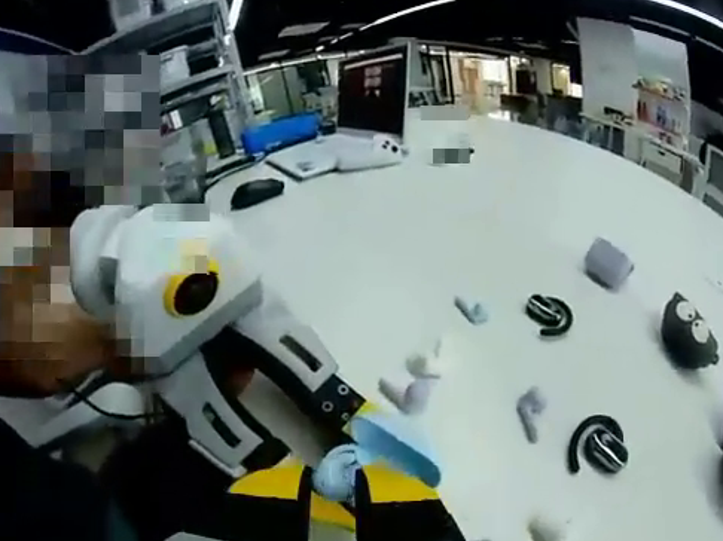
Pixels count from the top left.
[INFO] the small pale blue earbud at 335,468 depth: 4.4 inches.
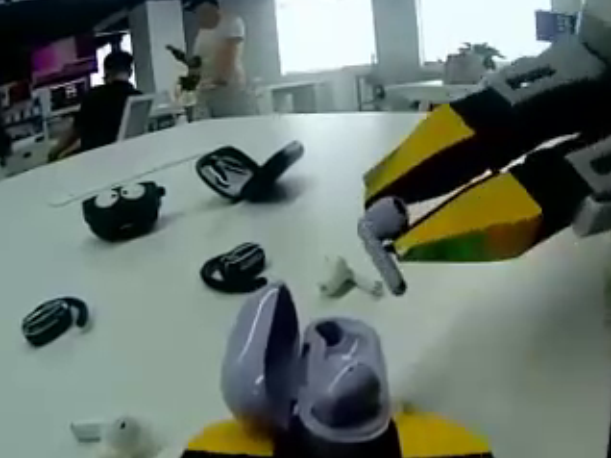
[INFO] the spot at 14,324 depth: 7.9 inches.
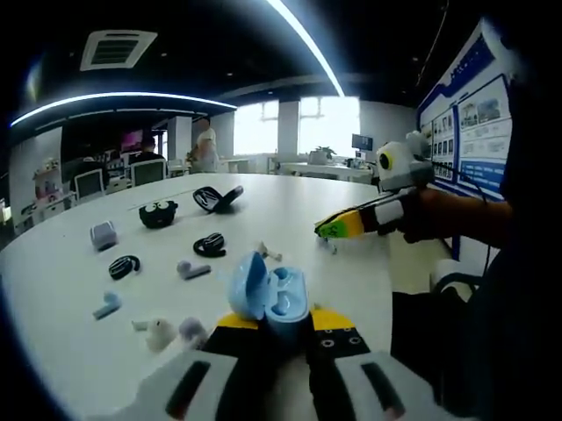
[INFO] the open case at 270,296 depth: 3.5 inches.
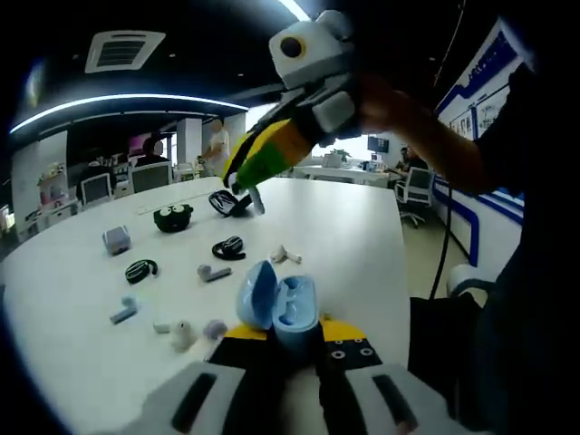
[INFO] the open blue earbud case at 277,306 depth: 3.6 inches.
